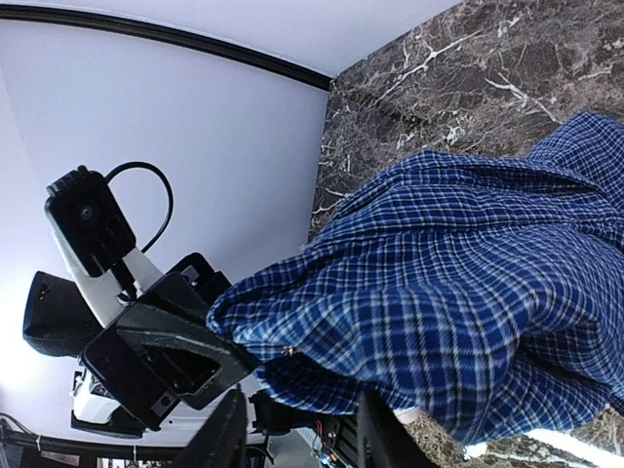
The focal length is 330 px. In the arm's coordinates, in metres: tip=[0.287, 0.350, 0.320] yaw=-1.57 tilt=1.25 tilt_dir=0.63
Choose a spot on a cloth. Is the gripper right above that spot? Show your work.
Cloth: pixel (445, 249)
Spot straight below the gripper: (584, 351)
Offset right in the image ~ 0.027 m, after correcting for the viewing angle (in raw pixels, the point is left of the landing spot)
Offset up in the image ~ 0.050 m
Image right, in the arm's axes = (cos(yaw), sin(yaw)) = (cos(-1.57), sin(-1.57)) = (0.001, -1.000)
Image up, in the arm's axes = (-sin(yaw), cos(yaw)) = (1.000, 0.001)
Move = offset right * image right + offset up * image up = 0.027 * (0.001, -1.000) + 0.050 * (1.000, 0.001) = (0.050, -0.027) m
Target = tip + move = (0.287, 0.350) + (0.050, -0.027) = (0.337, 0.323) m
Length of the move = sqrt(0.050**2 + (-0.027)**2) = 0.057 m
Lined up (within 0.02 m)? 0.057 >= 0.02, so no
